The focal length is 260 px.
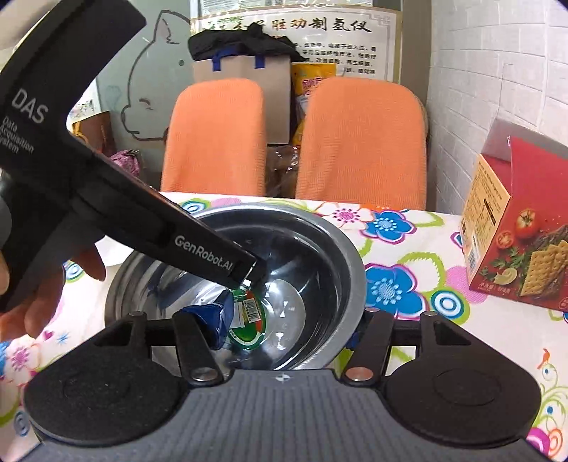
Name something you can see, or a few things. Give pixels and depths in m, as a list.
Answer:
- green label [249,320]: 0.147 m
- cardboard box [241,71]: 0.909 m

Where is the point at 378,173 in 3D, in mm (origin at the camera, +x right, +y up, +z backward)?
(277, 172, -729)

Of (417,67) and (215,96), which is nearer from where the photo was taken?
(215,96)

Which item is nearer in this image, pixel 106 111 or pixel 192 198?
pixel 192 198

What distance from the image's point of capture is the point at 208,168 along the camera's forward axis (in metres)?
0.813

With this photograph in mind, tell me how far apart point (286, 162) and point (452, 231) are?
0.788 m

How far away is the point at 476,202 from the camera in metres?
0.246

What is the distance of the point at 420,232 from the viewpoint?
1.008 ft

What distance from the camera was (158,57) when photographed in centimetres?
110.7

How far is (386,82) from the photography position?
65.6 cm

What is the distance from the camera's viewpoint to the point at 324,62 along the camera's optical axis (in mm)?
985

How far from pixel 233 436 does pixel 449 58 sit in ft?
3.571

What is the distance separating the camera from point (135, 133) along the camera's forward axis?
1.416 m

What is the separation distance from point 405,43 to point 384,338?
1.245 m

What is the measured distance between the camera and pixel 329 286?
0.478 ft

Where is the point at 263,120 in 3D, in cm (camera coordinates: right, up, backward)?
(-5.9, 32.4, -72.2)

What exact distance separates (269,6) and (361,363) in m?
1.319

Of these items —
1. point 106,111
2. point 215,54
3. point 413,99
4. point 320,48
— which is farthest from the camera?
point 106,111
